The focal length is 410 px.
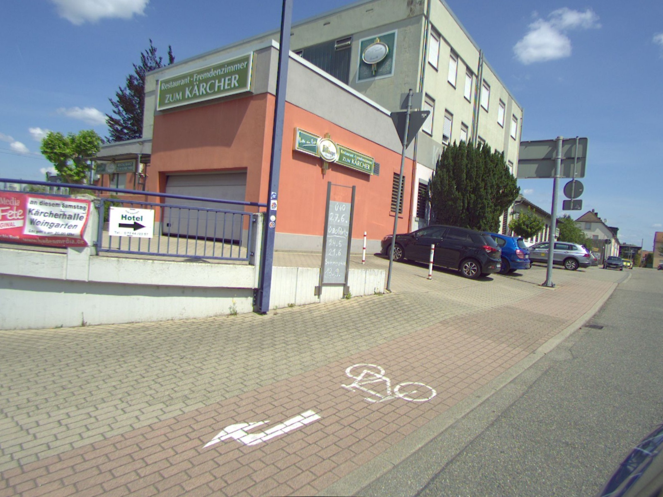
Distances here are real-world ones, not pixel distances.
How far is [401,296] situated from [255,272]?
116 inches

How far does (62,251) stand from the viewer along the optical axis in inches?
231

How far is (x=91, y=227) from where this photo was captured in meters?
5.69

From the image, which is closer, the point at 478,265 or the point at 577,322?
the point at 577,322

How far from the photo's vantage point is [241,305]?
6498mm

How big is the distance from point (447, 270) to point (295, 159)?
6020mm

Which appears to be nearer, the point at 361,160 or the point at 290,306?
the point at 290,306

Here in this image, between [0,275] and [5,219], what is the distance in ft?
2.55

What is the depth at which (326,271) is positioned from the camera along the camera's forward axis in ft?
23.6

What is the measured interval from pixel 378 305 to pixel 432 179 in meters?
13.0

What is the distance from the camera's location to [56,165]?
24017mm

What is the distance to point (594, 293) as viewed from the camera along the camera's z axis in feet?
41.0

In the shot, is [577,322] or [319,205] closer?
[577,322]

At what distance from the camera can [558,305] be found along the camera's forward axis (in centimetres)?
980

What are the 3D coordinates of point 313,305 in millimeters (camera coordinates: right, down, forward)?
(-301, 920, 6913)

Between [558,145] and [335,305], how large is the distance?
432 inches

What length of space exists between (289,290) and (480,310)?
11.9 feet

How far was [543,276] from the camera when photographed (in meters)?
15.4

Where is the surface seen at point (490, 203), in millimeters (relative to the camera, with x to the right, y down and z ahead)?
(6629, -1810, 17449)

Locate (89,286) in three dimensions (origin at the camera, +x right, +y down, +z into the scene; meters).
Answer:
(-3.48, 0.53, 5.80)

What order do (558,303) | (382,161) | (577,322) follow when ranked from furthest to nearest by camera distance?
(382,161)
(558,303)
(577,322)

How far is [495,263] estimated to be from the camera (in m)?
12.6

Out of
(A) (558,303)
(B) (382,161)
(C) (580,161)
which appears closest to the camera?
(A) (558,303)
